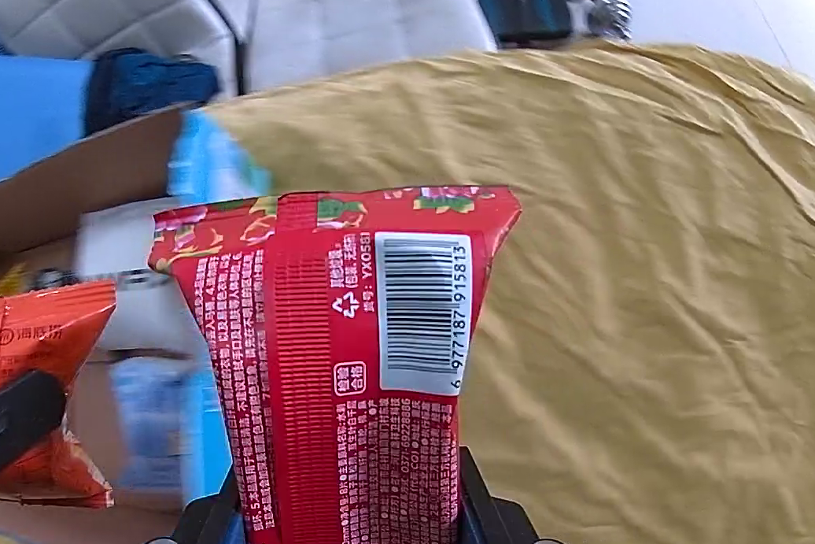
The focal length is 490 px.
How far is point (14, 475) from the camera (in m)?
0.124
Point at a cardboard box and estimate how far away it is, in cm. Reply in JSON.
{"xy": [26, 216], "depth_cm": 32.9}
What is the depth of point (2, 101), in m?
0.577
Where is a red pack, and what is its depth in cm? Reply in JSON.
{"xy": [337, 309], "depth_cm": 8.4}
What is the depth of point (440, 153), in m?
0.295
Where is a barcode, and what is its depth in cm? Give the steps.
Pixel: (424, 270)
Opposite edges: (423, 233), (423, 392)
Span in pixels = 392 − 233 = 159 px
Actual span ≈ 2.8 cm
Distance = focal length × actual span / span in pixels = 490 × 2.8 / 159 = 8.6 cm
